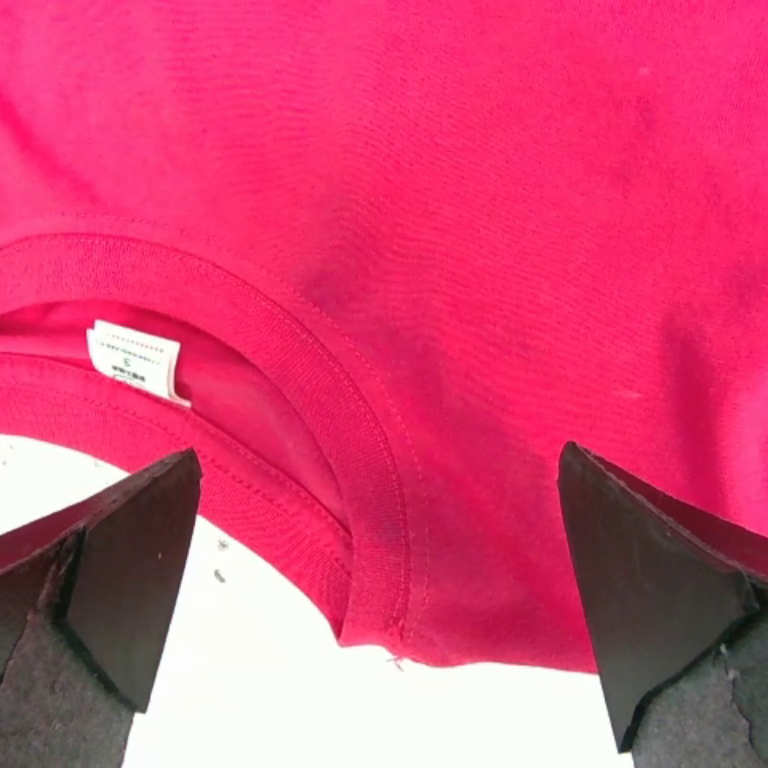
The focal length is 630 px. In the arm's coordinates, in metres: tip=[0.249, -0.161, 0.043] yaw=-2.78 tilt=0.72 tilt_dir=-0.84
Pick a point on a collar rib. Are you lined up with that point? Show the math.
Collar rib: pixel (372, 480)
Going straight down, the gripper lands at: (408, 431)
Offset right in the image: about -0.010 m
Offset up in the image: about -0.016 m
Image right, in the arm's axes = (cos(yaw), sin(yaw)) = (cos(-2.78), sin(-2.78)) = (-0.935, -0.354)
Image up, in the arm's axes = (-sin(yaw), cos(yaw)) = (0.354, -0.935)
Move = offset right * image right + offset up * image up = -0.010 * (-0.935, -0.354) + (-0.016) * (0.354, -0.935) = (0.004, 0.019) m
Target = tip + move = (0.249, -0.161) + (0.004, 0.019) = (0.253, -0.142) m
Distance to move = sqrt(0.004^2 + 0.019^2) = 0.019 m
Lined up (within 0.02 m)? 0.019 < 0.02, so yes
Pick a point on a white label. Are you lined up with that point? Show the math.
White label: pixel (138, 360)
Going straight down, the gripper lands at: (408, 431)
Offset right in the image: about -0.082 m
Offset up in the image: about 0.017 m
Image right, in the arm's axes = (cos(yaw), sin(yaw)) = (cos(-2.78), sin(-2.78)) = (-0.935, -0.354)
Image up, in the arm's axes = (-sin(yaw), cos(yaw)) = (0.354, -0.935)
Move = offset right * image right + offset up * image up = -0.082 * (-0.935, -0.354) + 0.017 * (0.354, -0.935) = (0.083, 0.013) m
Target = tip + move = (0.249, -0.161) + (0.083, 0.013) = (0.332, -0.148) m
Distance to move = sqrt(0.083^2 + 0.013^2) = 0.084 m
Lined up (within 0.02 m)? 0.084 >= 0.02, so no
